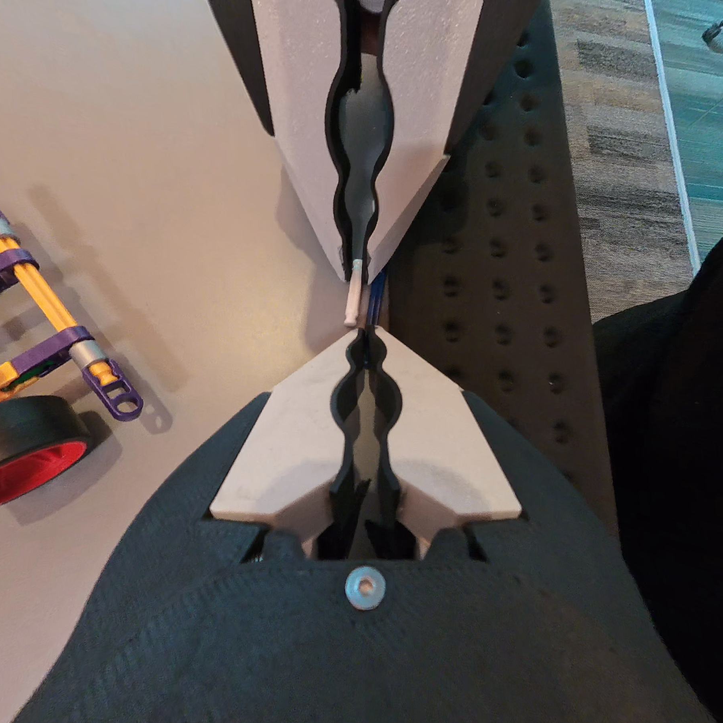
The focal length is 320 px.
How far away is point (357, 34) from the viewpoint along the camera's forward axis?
10.2 cm

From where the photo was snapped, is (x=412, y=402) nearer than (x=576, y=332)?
Yes

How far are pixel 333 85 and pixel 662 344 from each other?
0.746 ft

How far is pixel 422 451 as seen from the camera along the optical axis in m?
0.08

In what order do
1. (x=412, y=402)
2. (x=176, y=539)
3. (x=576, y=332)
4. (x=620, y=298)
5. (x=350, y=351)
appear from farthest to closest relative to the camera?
(x=620, y=298)
(x=576, y=332)
(x=350, y=351)
(x=412, y=402)
(x=176, y=539)

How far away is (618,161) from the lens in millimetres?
1453

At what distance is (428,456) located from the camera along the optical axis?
2.93 inches

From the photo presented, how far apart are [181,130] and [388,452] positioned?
0.632ft

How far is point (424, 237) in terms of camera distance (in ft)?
0.49

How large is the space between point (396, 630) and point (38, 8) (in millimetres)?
302

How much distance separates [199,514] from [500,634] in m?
0.06

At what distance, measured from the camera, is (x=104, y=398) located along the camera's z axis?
0.378 ft

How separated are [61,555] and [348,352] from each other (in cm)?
13.7

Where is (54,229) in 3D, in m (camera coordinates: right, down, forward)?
(-0.139, -0.060, 0.150)

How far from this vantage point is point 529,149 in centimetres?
16.4

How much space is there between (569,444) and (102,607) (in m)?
0.16

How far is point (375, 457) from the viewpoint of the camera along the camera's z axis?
14.7cm

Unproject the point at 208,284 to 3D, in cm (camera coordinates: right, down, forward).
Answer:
(-7.2, -3.6, 15.4)

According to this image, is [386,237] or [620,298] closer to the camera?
[386,237]

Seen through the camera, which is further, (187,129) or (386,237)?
(187,129)

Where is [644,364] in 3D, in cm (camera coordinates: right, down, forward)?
(18.1, 0.2, 20.1)

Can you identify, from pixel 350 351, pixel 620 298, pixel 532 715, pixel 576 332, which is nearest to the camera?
pixel 532 715

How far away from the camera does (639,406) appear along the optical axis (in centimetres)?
19.4
